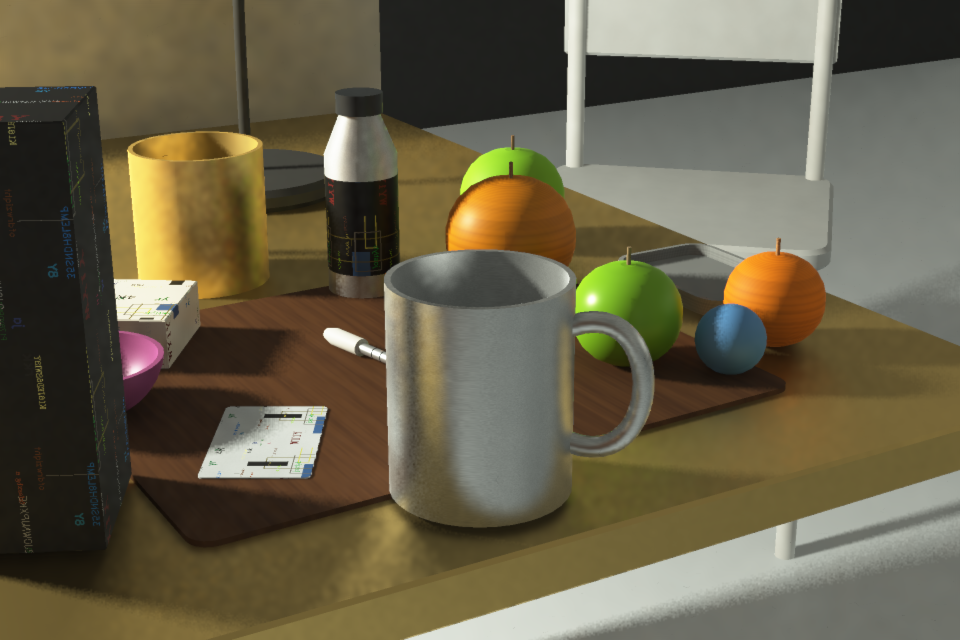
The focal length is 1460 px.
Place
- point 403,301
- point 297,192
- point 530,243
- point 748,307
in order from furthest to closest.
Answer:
point 297,192 → point 530,243 → point 748,307 → point 403,301

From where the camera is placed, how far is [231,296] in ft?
3.141

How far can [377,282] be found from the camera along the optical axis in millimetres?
943

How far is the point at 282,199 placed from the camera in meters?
1.145

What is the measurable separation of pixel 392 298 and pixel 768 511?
216 mm

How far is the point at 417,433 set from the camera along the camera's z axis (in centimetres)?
64.4

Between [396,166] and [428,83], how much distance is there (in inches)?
151.41

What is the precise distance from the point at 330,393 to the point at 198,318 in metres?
0.138

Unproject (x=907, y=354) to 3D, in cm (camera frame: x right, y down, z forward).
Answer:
(25.1, 2.0, 85.5)

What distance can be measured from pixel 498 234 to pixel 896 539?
4.652 ft

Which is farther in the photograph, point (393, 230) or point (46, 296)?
point (393, 230)

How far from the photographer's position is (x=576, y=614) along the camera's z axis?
1936mm

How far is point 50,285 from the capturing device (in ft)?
1.926

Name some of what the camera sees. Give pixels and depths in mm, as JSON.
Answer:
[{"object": "mug", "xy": [492, 385], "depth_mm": 625}, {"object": "ball", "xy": [730, 339], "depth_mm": 795}]

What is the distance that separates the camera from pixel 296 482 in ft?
2.268

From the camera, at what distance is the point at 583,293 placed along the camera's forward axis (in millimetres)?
814

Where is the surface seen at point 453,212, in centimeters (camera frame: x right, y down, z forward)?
(-1.7, -6.8, 92.5)

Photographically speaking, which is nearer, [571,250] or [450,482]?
[450,482]
